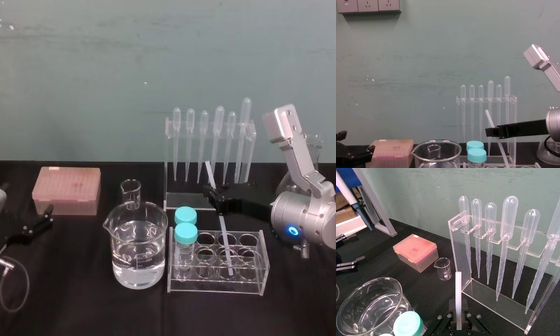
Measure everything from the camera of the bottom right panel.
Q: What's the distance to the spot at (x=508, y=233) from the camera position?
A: 16.2cm
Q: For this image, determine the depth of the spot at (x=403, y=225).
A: 64.5cm
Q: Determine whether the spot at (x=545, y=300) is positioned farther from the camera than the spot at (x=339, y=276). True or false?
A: False
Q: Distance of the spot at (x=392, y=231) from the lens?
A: 57.5cm
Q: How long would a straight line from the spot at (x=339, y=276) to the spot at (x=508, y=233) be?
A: 52.0cm
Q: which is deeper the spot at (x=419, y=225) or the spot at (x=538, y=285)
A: The spot at (x=419, y=225)
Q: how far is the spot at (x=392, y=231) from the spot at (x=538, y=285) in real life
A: 54.6cm
